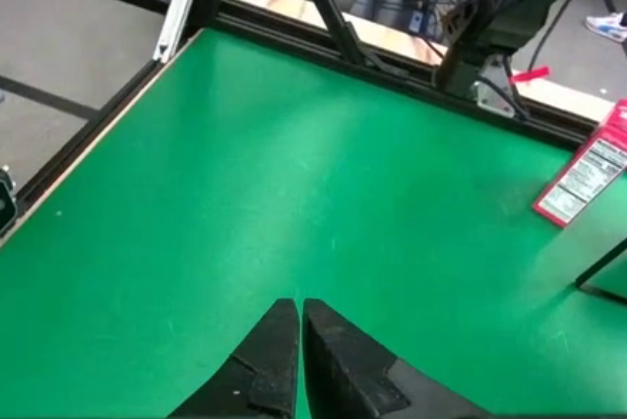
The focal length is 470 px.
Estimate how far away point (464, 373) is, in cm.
38.6
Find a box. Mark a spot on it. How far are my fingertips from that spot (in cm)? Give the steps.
Where the fingertips would meet: at (311, 325), depth ≈ 10.9 cm
Box: at (620, 139), depth ≈ 44.2 cm
Forward = object depth - fingertip depth = 44.2 - 10.9 = 33.3 cm
Right of the fingertips ≈ 33.0 cm
Down from the fingertips ≈ -12.0 cm
Straight-line distance = √(forward² + right² + down²) = √(33.3² + 33.0² + (-12.0)²) = 48.4 cm
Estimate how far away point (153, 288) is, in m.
0.39
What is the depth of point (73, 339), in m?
0.35
